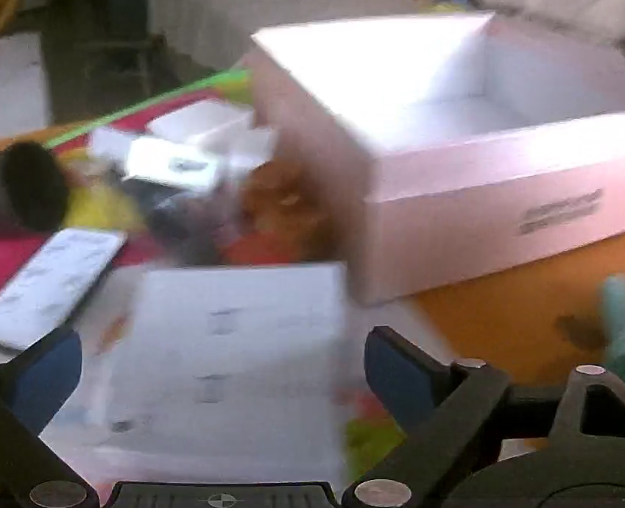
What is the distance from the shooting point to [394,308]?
0.728 feet

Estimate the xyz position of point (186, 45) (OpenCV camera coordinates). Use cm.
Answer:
(-34.9, -59.4, 146.0)

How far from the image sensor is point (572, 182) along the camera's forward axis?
0.737 ft

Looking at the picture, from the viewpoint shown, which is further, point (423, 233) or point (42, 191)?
point (42, 191)

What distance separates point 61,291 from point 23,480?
17.2cm

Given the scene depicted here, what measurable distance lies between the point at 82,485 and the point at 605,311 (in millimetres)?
208

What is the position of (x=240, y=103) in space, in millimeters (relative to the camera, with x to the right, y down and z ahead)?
(-53, -113, 401)

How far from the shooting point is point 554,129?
20.7 cm

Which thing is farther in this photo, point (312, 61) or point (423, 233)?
point (312, 61)

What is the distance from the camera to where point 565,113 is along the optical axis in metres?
0.334

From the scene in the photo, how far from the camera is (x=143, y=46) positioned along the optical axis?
1726 millimetres

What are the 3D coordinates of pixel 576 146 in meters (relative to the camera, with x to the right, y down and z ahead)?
(0.116, -0.043, 0.215)

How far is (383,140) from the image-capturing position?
1.127 ft

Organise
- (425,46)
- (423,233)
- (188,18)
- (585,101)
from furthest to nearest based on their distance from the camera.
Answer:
(188,18)
(425,46)
(585,101)
(423,233)

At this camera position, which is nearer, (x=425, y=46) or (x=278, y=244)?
(x=278, y=244)

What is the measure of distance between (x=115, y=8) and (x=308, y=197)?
2.063 m

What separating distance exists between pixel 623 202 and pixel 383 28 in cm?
19.9

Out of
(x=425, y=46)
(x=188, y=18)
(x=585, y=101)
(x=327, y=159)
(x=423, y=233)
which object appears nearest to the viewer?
(x=423, y=233)

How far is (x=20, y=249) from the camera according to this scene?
9.64 inches

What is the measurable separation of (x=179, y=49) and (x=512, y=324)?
154.6 centimetres

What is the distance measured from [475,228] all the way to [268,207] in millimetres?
90

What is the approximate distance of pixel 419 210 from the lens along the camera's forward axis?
0.204m

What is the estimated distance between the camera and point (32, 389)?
101 millimetres
